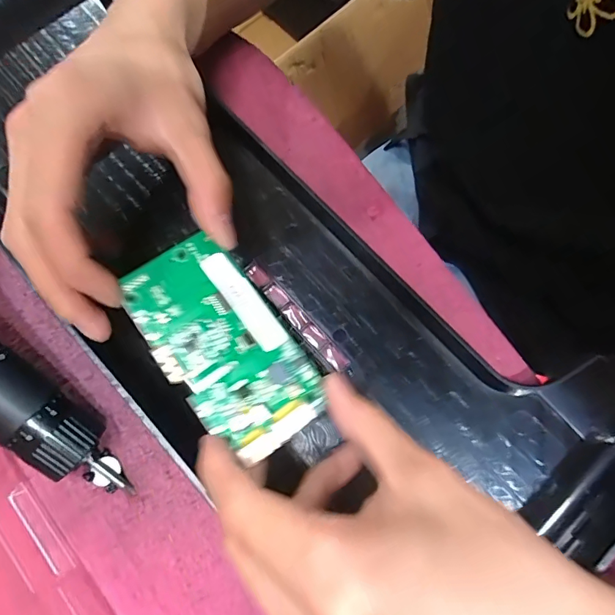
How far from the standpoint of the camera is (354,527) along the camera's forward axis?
0.124 metres

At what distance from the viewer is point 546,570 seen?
12.8cm

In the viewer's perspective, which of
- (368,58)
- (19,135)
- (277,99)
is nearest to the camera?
(19,135)

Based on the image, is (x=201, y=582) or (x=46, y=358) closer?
(x=201, y=582)

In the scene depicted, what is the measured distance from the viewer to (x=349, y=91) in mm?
712

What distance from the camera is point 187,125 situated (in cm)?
19.6

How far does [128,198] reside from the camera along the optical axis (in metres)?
0.257

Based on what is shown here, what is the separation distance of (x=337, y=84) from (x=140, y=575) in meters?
0.681

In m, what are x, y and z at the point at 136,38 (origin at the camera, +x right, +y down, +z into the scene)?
(-0.076, -0.119, 0.197)

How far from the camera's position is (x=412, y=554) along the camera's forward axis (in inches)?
4.77

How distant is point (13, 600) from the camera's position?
0.716 feet

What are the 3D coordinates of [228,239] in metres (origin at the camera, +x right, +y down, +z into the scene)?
(-0.035, -0.030, 0.198)

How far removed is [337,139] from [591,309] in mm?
220

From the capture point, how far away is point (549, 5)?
254mm

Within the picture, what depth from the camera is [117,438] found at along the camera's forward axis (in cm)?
23.6

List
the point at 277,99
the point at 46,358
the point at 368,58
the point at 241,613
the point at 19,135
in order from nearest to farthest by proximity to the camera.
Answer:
1. the point at 19,135
2. the point at 241,613
3. the point at 46,358
4. the point at 277,99
5. the point at 368,58

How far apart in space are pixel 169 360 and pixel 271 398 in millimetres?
45

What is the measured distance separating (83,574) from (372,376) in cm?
17.5

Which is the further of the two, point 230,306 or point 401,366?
point 401,366

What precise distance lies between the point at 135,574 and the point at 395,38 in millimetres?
761

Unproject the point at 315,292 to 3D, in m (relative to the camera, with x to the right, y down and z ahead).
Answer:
(0.005, -0.008, 0.250)

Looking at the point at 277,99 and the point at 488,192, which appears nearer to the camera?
the point at 277,99

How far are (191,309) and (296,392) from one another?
5.8 cm
